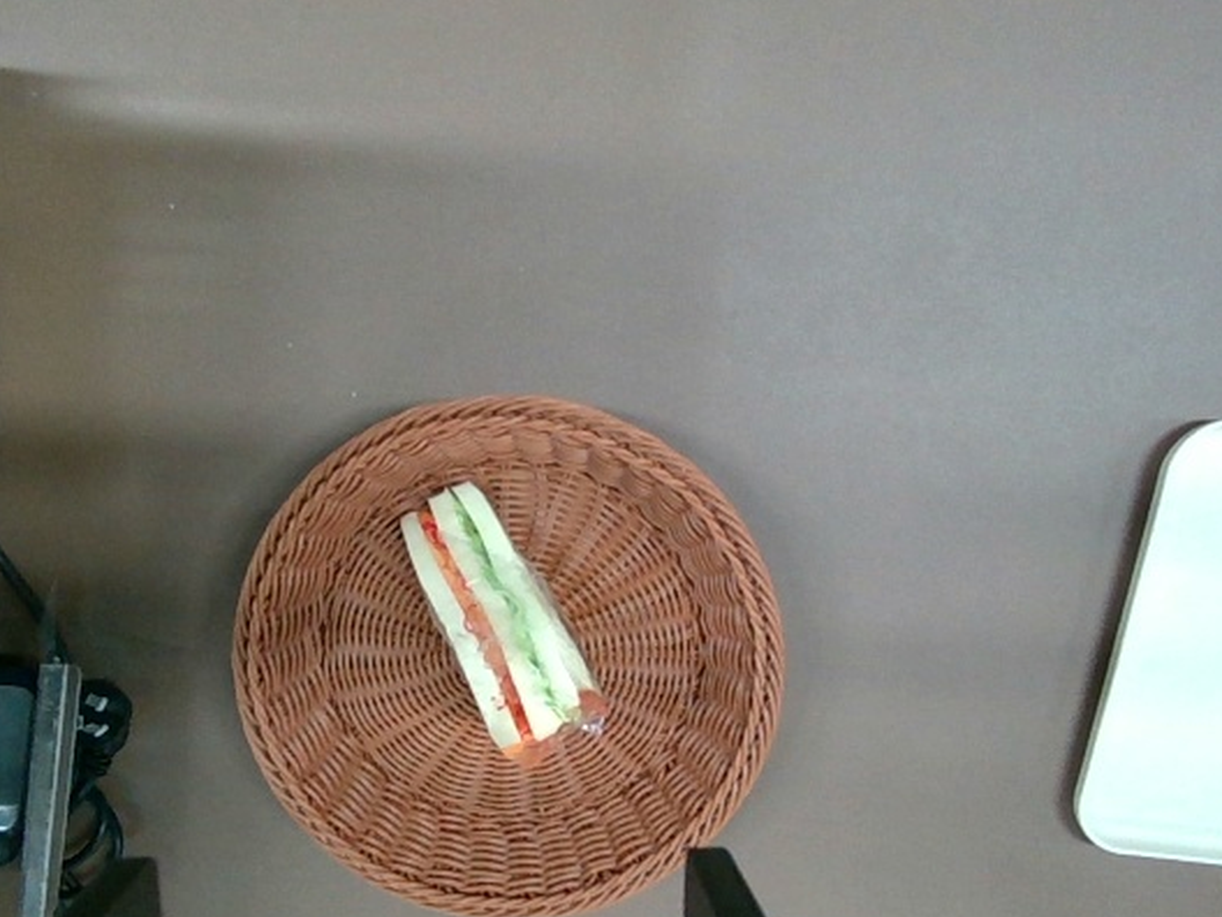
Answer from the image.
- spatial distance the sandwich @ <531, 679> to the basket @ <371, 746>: 0.164 m.
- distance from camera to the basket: 0.528 m.
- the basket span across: 0.290 m.
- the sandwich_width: 0.052 m.
